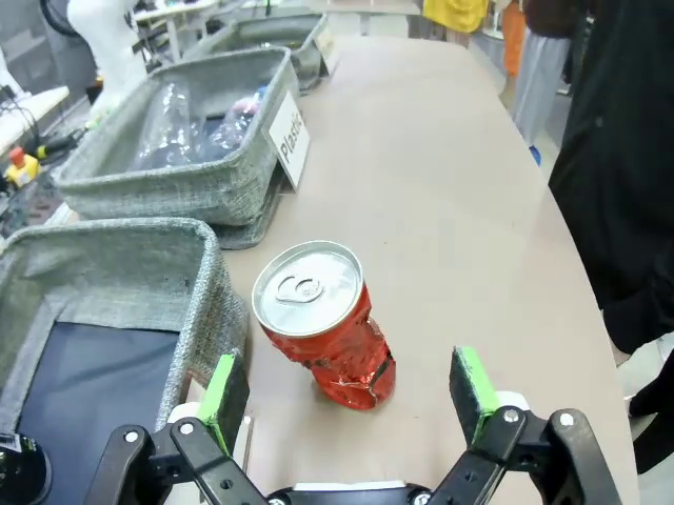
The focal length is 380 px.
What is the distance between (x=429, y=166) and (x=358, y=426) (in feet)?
1.028

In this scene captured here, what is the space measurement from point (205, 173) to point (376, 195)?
183mm

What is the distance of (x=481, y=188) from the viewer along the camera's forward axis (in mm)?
406

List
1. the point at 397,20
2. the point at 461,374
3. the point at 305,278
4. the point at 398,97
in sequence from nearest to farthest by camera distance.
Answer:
the point at 461,374, the point at 305,278, the point at 398,97, the point at 397,20

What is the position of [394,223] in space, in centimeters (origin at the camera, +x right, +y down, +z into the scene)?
(5.5, -3.8, 37.0)

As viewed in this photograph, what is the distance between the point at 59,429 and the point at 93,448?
0.039m

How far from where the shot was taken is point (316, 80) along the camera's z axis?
632 mm

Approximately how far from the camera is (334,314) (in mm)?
158

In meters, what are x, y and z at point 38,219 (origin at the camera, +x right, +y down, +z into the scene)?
(-0.519, -0.074, 0.516)

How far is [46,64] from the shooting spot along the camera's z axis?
265.5 cm

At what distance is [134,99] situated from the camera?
43.2 cm

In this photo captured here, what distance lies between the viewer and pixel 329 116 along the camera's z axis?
533mm

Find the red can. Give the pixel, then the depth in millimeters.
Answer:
[326,323], 155 millimeters

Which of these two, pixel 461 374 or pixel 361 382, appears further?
pixel 361 382

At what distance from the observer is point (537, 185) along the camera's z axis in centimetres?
41.2

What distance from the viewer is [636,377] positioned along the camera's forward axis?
105.1cm

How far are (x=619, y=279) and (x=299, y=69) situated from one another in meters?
0.559

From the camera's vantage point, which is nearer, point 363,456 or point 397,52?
point 363,456
